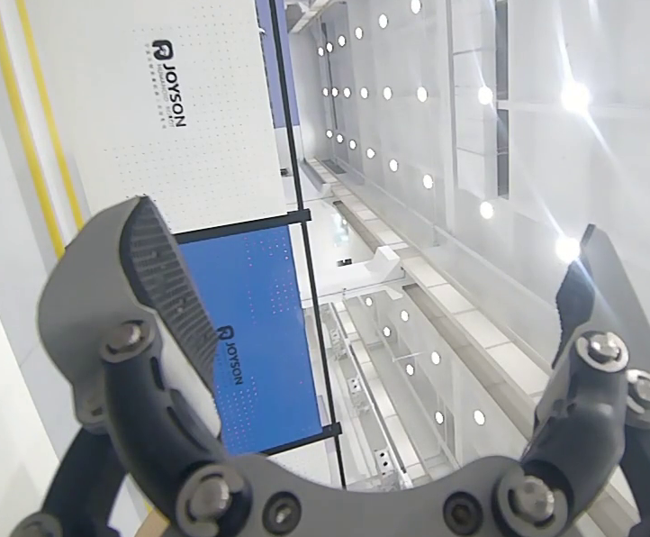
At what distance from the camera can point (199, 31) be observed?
1.971m

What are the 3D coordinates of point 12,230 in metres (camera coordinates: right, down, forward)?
(-1.215, -0.150, 1.765)

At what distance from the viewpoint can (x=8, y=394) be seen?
60.0cm

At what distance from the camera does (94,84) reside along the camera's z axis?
2.020 metres

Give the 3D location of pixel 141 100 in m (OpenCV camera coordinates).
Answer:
(-0.884, -0.805, 2.067)

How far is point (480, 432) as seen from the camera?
920.9 centimetres

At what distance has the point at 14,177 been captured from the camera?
1.808 meters

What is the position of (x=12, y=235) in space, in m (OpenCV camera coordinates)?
(-1.211, -0.129, 1.762)

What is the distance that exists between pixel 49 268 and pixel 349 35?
1288.9 cm

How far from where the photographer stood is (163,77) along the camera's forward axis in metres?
2.037

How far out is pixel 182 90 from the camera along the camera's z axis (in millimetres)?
2068

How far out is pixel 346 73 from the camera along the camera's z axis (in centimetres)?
1277.8

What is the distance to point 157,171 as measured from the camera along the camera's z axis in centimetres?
220.4

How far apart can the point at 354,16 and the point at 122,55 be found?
12.530 meters
